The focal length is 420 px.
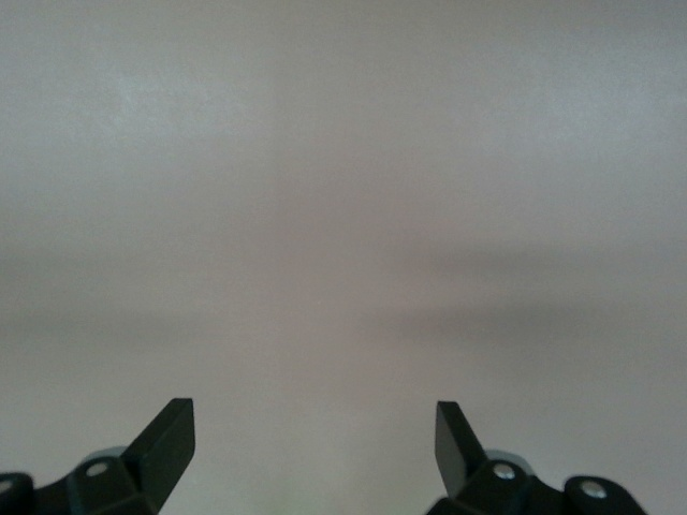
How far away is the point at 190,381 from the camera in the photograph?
1.788ft

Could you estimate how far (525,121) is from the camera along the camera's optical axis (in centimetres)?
47.9

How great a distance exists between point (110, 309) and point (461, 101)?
49.5 centimetres

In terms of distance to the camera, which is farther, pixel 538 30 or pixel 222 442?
pixel 222 442

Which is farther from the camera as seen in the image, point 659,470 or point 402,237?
point 659,470

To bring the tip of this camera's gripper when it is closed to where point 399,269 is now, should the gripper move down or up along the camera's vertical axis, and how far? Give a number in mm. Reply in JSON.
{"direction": "up", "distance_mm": 47}

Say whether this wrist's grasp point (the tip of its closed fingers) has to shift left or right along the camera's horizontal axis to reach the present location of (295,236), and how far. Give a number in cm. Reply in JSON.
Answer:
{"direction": "left", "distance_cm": 5.0}

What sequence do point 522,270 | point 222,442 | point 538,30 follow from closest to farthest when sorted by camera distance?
point 538,30 < point 522,270 < point 222,442

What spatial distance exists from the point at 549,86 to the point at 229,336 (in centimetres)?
48.7

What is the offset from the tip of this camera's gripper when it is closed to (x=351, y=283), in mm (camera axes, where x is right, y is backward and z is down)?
(17, -355, -29)

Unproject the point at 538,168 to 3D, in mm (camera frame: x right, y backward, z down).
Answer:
(229, -492, -108)

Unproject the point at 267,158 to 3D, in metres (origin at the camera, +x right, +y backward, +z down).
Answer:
(-0.091, -0.482, -0.117)

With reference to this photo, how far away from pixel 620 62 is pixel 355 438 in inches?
22.29

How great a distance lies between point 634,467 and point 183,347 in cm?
65.5

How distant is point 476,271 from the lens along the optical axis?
1.706ft

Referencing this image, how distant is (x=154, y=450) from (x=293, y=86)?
16.77 inches

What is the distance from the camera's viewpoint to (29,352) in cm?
52.9

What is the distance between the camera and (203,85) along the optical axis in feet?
1.513

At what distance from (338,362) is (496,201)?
28.3 cm

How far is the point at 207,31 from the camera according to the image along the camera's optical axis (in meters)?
0.448

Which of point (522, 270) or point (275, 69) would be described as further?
point (522, 270)

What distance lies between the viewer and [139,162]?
0.479 metres

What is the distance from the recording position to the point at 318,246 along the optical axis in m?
0.507

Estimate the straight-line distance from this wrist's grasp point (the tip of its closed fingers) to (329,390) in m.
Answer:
0.406

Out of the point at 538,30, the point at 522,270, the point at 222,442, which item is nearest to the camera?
the point at 538,30

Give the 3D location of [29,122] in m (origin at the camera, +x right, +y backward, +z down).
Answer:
(-0.358, -0.465, -0.154)

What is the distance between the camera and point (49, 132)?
468mm
